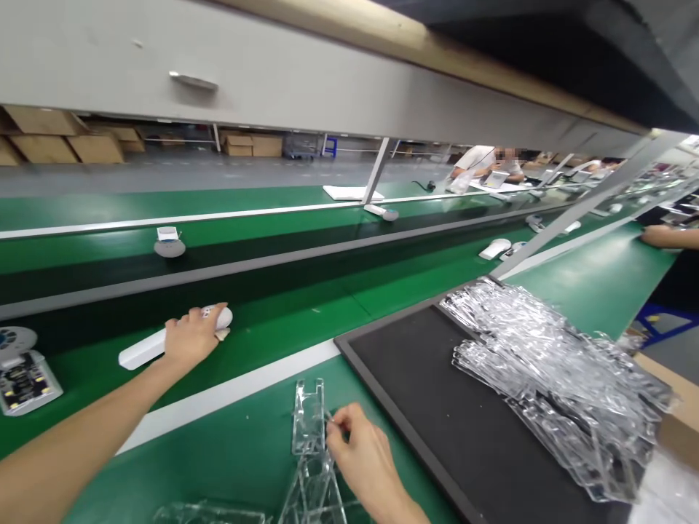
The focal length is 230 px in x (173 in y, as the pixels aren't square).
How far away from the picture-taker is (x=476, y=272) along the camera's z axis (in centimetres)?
80.2

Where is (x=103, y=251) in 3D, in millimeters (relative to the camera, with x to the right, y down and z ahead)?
(-699, -39, 593)

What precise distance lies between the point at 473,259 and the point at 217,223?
3.018 feet

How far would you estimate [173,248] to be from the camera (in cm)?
56.1

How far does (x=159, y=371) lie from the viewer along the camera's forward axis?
270 mm

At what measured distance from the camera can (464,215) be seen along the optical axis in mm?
2296

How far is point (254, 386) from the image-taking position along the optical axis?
359 mm

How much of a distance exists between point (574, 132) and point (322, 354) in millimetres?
534

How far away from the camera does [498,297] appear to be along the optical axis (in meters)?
0.60

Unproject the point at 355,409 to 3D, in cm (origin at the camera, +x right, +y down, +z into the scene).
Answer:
(0.8, 26.2, 31.2)

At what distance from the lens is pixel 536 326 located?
540 mm

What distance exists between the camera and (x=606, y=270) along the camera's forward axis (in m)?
1.02

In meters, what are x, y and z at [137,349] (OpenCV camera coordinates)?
(-0.342, 0.188, 0.345)

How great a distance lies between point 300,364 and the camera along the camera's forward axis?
1.302 ft
